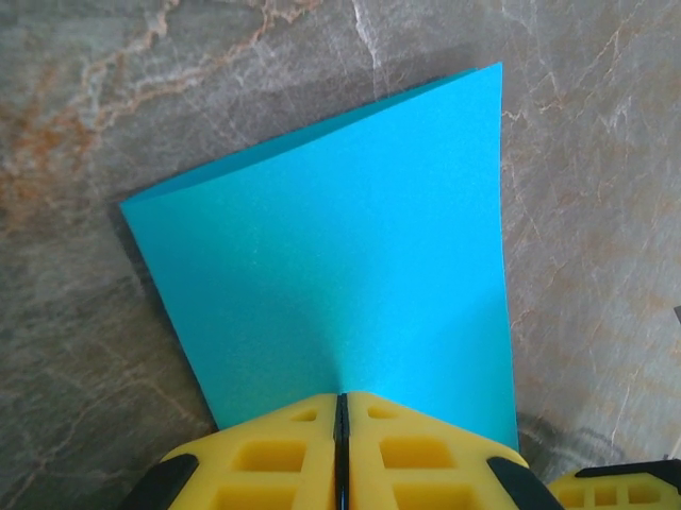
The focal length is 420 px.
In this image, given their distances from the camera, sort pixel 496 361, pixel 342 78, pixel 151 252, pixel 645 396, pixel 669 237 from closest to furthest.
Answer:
pixel 151 252
pixel 342 78
pixel 496 361
pixel 669 237
pixel 645 396

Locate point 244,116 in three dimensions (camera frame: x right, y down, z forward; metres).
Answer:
(-0.015, -0.024, 0.070)

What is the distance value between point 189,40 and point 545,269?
14.0 centimetres

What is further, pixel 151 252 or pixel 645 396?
pixel 645 396

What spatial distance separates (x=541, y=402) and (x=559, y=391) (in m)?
0.018

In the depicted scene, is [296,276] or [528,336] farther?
[528,336]

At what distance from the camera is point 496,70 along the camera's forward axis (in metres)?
0.104

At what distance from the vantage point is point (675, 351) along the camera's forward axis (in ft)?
1.084

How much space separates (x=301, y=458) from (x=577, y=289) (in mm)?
154

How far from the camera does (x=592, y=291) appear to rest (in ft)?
0.619

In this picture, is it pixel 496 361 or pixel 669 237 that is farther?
pixel 669 237

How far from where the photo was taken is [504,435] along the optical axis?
152 millimetres

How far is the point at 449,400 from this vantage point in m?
0.122

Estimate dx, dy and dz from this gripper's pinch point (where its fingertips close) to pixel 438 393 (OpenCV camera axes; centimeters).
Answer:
(2.8, 0.4, 2.4)

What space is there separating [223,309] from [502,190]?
0.307ft

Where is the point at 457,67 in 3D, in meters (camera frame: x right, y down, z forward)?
(0.030, -0.047, 0.104)

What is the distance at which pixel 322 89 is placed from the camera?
0.079 meters

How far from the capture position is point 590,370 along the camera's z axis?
8.07 inches

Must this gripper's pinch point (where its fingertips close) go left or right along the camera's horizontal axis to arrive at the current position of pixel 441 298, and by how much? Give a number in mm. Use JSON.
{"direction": "right", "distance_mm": 26}

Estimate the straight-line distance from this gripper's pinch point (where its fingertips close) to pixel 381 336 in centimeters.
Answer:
1.9

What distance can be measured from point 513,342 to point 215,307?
115 millimetres

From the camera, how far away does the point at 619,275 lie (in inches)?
8.31

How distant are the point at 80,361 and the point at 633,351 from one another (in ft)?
0.958

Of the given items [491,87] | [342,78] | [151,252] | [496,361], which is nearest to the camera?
[151,252]

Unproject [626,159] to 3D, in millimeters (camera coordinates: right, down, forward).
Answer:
(134, -44, 191)

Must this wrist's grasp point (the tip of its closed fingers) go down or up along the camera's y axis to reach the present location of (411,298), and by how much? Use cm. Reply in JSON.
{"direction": "up", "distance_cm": 2.5}

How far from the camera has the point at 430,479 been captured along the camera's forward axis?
0.058 m
